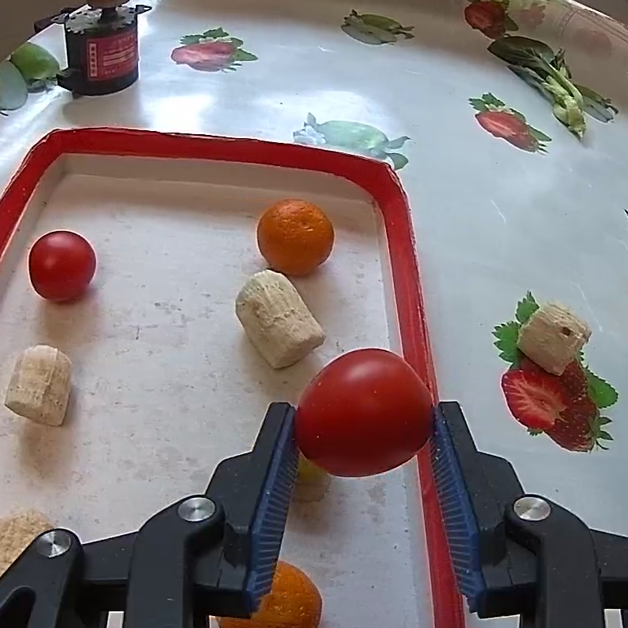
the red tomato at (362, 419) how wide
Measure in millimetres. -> roughly 33 millimetres
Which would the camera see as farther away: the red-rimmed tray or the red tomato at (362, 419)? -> the red-rimmed tray
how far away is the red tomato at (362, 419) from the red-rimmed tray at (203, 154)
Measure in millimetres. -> roughly 202 millimetres
